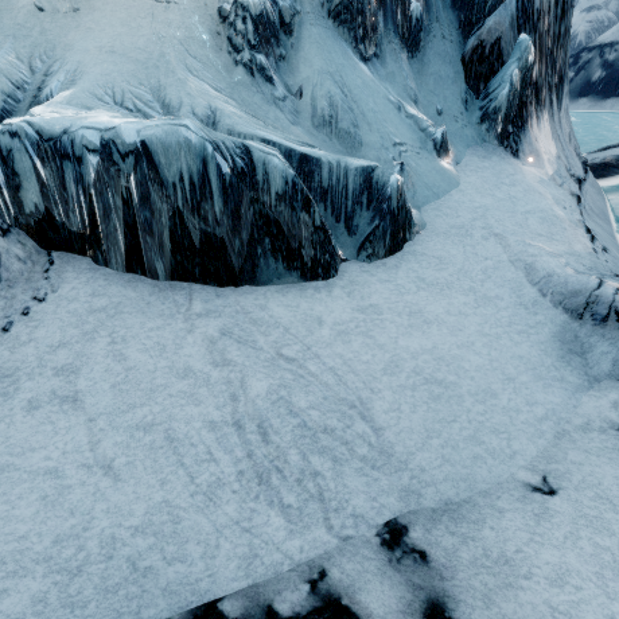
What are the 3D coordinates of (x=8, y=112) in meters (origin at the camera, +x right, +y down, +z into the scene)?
(-3.34, -2.17, 5.21)

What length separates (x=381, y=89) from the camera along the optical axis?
778cm

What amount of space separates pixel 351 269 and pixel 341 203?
2.84ft

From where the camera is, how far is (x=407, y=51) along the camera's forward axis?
334 inches

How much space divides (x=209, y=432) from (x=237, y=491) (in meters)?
0.54

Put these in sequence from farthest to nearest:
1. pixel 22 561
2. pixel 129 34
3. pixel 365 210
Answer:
pixel 129 34 → pixel 365 210 → pixel 22 561

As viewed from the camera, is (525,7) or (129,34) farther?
(525,7)

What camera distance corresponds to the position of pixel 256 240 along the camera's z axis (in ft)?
14.8

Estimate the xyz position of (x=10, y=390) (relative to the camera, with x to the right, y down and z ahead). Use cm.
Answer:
(-231, 65, 342)

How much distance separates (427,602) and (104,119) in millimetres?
4681

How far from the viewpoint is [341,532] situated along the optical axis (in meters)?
2.94

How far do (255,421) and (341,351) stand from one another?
1.16m

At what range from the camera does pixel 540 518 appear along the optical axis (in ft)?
10.0

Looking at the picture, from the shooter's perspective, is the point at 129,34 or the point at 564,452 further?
the point at 129,34

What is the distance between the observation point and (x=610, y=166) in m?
14.5

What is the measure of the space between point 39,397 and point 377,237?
3838mm

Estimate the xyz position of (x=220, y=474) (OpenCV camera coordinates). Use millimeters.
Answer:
(-655, 1228, 3133)

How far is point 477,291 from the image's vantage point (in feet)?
17.6

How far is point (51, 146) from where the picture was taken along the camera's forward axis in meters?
4.05

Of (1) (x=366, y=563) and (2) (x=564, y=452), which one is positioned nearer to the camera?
(1) (x=366, y=563)

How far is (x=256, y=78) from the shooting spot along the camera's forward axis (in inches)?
252

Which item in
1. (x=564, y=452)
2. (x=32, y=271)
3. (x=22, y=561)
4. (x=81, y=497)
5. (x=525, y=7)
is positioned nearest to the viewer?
(x=22, y=561)

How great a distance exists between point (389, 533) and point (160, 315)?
2769mm
